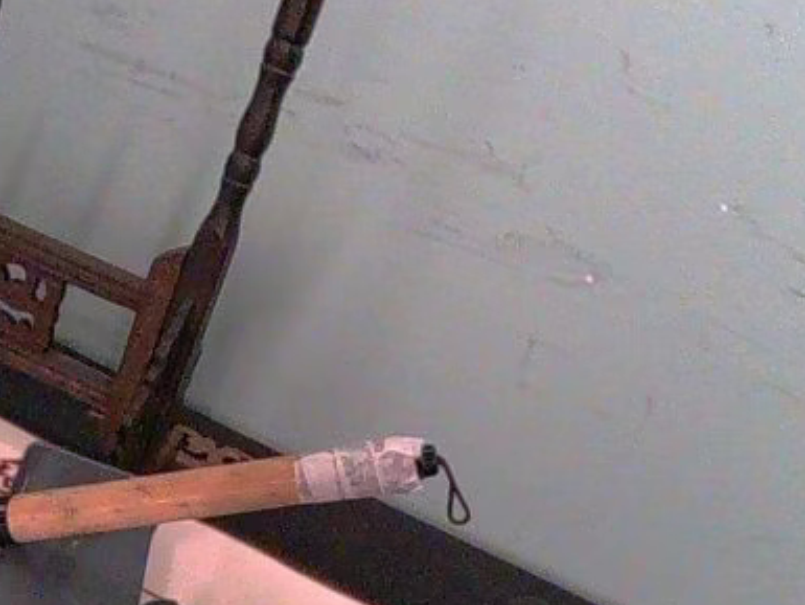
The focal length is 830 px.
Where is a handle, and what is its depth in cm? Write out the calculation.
Pixel: (383, 467)
Edge pixels: (10, 524), (423, 461)
Span in pixels = sqrt((423 - 10)**2 + (524 - 461)**2) = 418 px
Actual span ~ 11.5 cm
Depth = focal length * actual span / span in pixels = 830 * 11.5 / 418 = 22.8 cm
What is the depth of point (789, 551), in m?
0.404
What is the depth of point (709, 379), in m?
0.385
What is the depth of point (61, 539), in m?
0.230
